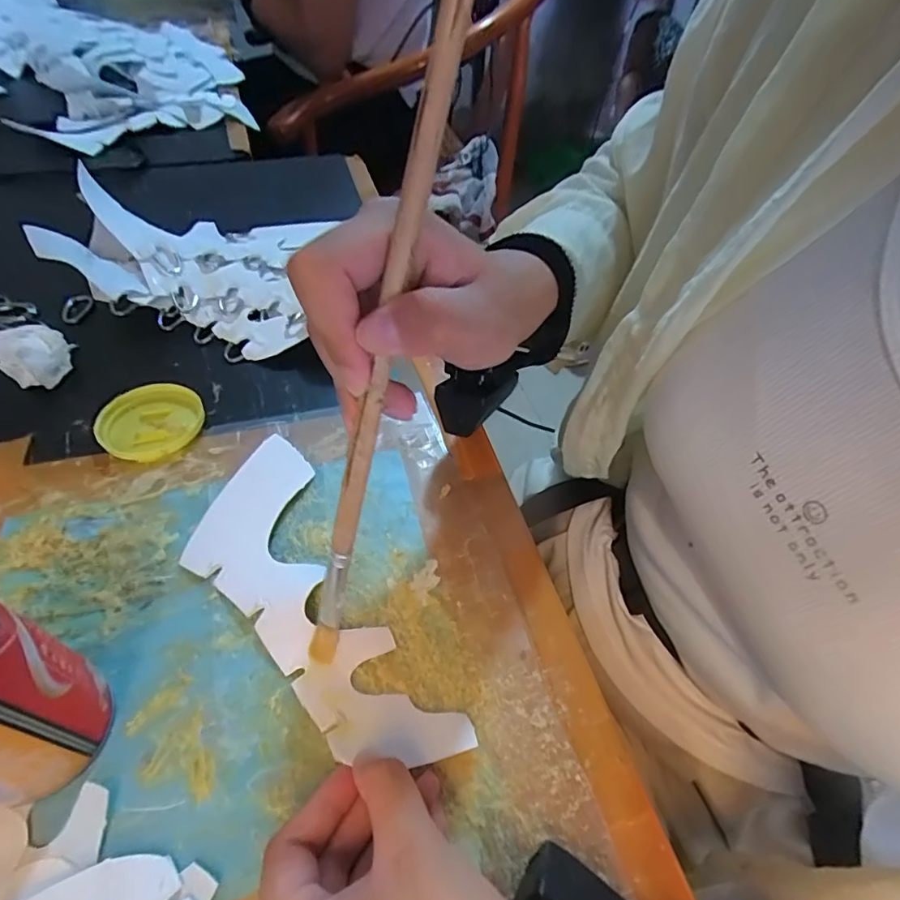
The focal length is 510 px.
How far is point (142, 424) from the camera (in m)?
0.333
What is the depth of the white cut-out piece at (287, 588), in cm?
27.2
